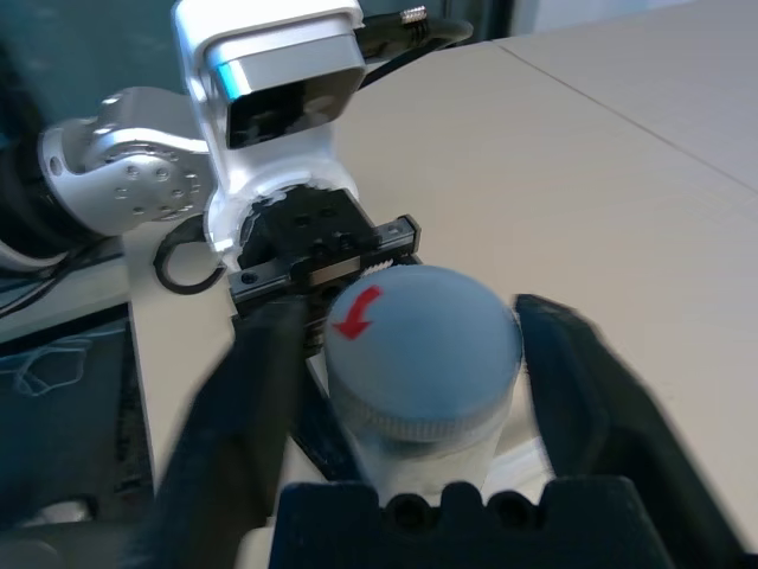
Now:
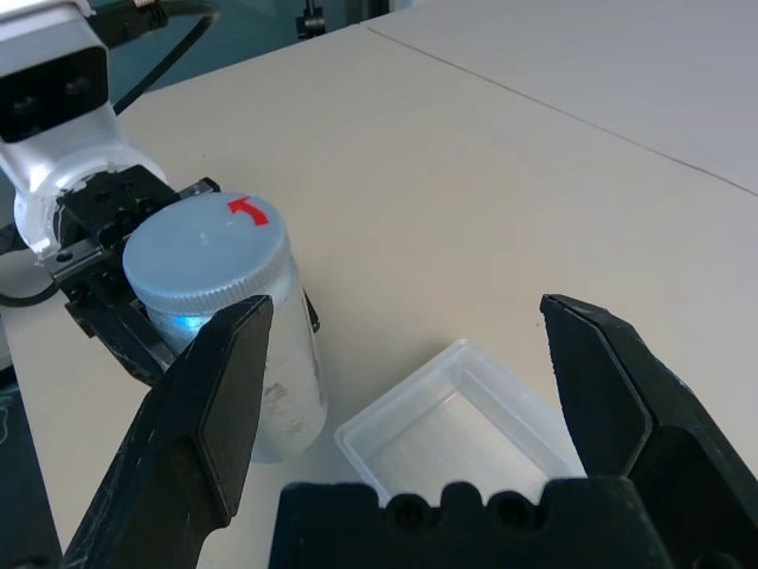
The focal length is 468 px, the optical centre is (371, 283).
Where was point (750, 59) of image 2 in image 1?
out of view
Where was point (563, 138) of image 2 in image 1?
[708, 199]
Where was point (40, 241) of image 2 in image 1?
[224, 240]
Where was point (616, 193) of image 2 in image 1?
out of view
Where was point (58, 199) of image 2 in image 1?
[254, 204]
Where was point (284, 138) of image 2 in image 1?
[406, 150]
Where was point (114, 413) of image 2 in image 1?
hidden
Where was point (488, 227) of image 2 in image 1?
[618, 284]
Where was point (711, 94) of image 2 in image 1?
out of view
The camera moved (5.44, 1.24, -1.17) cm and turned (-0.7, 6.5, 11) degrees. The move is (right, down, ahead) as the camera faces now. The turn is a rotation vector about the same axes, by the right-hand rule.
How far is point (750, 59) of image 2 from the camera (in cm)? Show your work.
In image 1: out of view, so can't triangulate
Depth by eye ~ 63.6 cm
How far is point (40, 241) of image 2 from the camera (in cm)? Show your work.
In image 1: (224, 240)
Lens distortion: small
Corrected for the turn = (224, 240) rotated by (0.7, -6.5, -11) degrees = (157, 268)
Shift in x = 157 - 40 = 117 px
Pixels from centre = 157 - 371 = -214 px
Depth = (focal length * move right - pixels from centre * move ahead) / shift = (468 * 5.44 - (-214) * (-1.17)) / 117 = (2545.92 - 250.38) / 117 = 2295.54 / 117 = 19.6 cm
